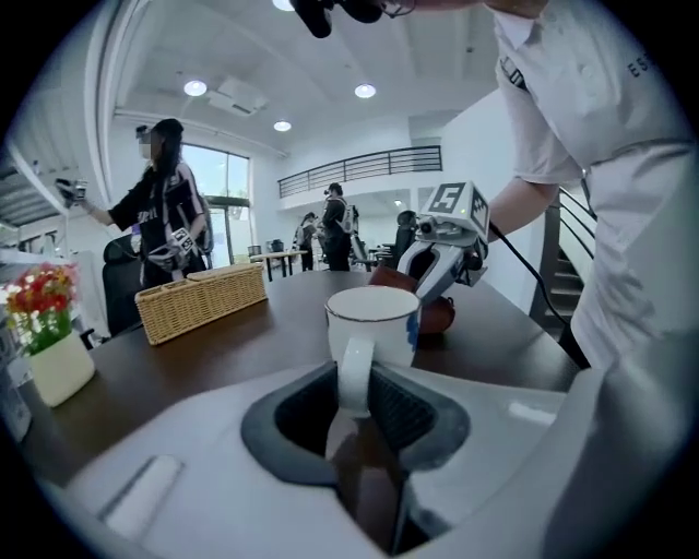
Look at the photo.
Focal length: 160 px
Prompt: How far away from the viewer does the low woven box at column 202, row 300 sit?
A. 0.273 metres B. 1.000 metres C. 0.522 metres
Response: A

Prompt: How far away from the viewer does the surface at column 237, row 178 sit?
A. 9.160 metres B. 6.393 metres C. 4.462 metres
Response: C

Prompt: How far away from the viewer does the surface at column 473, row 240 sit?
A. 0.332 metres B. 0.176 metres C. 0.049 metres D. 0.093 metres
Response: B

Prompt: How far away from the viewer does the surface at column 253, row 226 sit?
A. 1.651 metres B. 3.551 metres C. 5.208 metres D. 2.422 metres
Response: C

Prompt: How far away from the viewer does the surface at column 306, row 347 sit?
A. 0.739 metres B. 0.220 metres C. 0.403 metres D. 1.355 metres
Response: B

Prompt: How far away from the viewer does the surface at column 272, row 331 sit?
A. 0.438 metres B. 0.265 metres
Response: B

